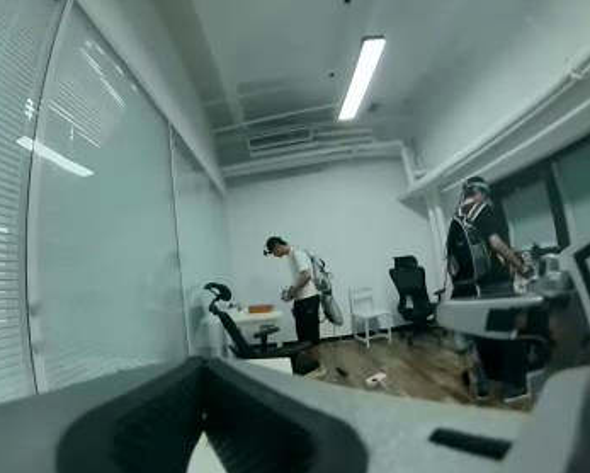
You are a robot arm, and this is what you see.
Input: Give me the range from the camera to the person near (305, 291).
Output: Close to 9 ft.
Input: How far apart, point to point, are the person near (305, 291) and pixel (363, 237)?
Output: 6 ft or so.
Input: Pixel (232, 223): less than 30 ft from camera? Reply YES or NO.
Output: YES
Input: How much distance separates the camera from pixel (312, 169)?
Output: About 13 ft from the camera.
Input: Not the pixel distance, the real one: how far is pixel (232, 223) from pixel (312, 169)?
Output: About 5 ft.
